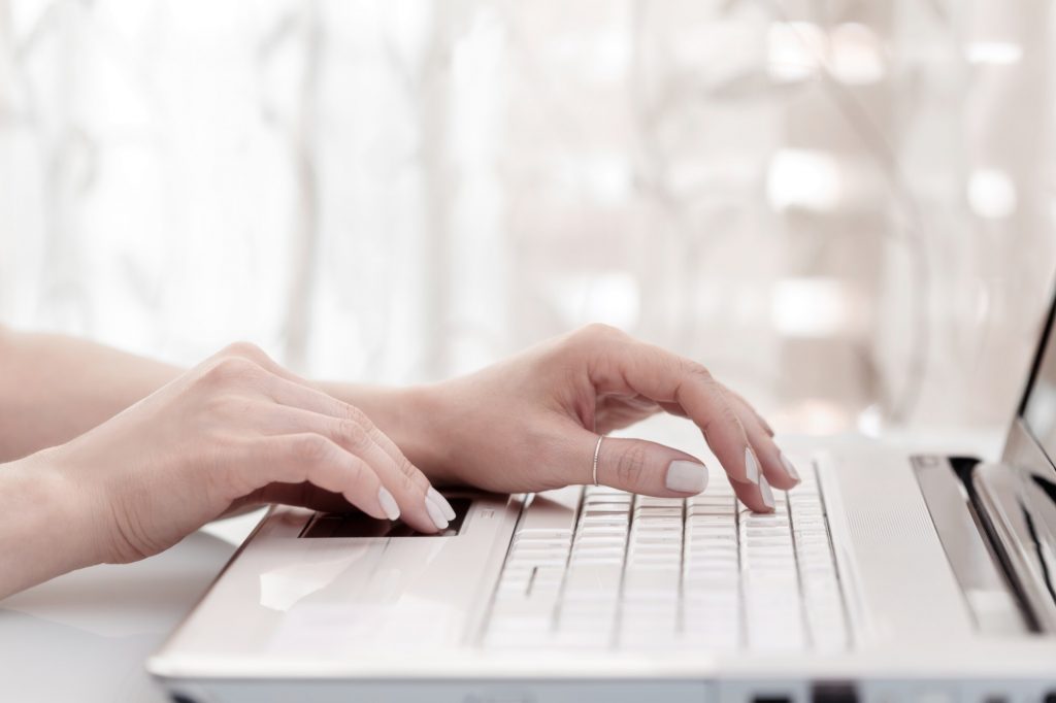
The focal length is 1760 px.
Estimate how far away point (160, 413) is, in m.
0.623
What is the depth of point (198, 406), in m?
0.620
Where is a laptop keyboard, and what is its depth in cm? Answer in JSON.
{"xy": [668, 573], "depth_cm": 57.6}
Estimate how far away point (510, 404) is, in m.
0.706
